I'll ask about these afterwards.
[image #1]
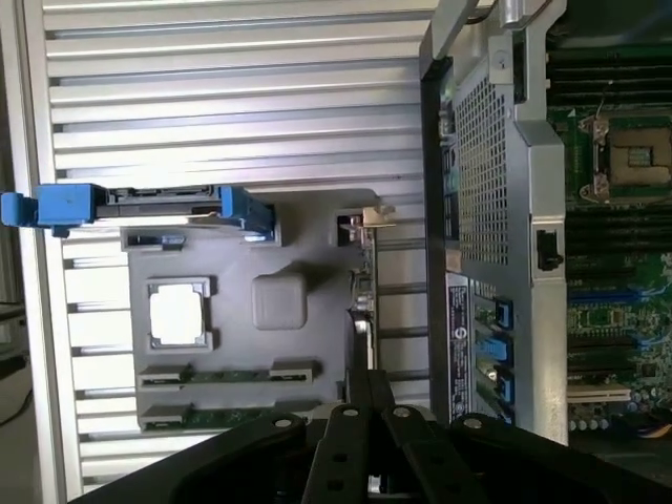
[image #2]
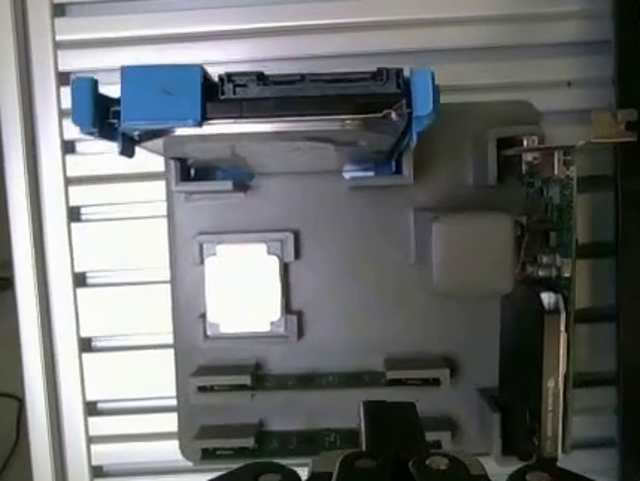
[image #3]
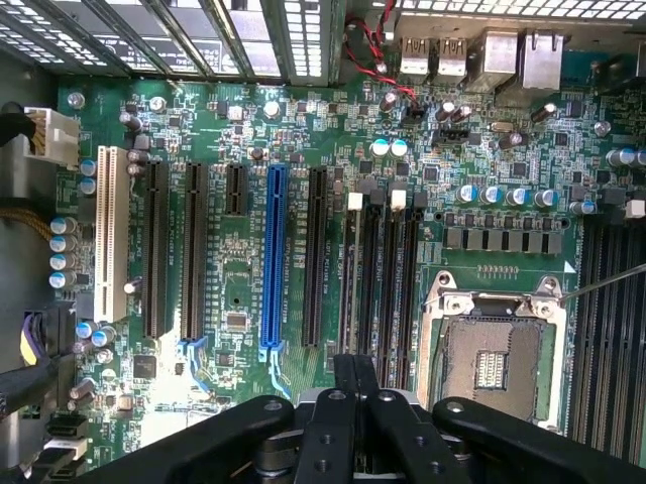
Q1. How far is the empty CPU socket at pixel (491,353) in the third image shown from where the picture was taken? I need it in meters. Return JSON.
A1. {"estimate_m": 0.206}

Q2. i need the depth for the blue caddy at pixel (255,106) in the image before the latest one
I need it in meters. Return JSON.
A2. {"estimate_m": 0.194}

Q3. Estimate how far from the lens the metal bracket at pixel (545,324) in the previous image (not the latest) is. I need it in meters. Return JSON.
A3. {"estimate_m": 0.267}

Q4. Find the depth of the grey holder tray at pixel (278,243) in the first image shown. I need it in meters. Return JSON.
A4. {"estimate_m": 0.321}

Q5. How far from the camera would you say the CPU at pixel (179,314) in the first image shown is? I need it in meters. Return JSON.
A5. {"estimate_m": 0.347}

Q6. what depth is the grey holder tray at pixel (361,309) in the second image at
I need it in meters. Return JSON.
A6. {"estimate_m": 0.344}

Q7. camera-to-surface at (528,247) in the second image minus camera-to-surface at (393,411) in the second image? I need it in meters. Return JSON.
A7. {"estimate_m": 0.149}

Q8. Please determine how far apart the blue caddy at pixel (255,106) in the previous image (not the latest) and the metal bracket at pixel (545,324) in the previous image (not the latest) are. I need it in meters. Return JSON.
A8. {"estimate_m": 0.167}

